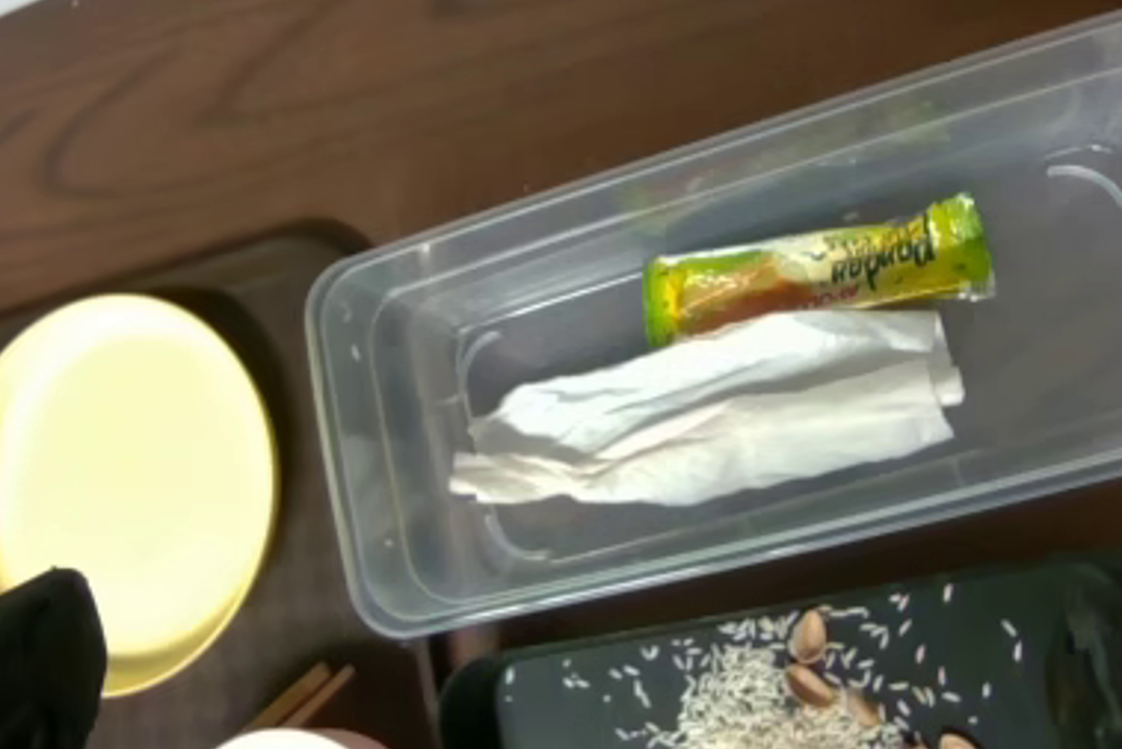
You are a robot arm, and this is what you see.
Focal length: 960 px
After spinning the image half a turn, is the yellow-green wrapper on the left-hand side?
yes
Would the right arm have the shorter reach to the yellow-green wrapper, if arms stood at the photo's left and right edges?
yes
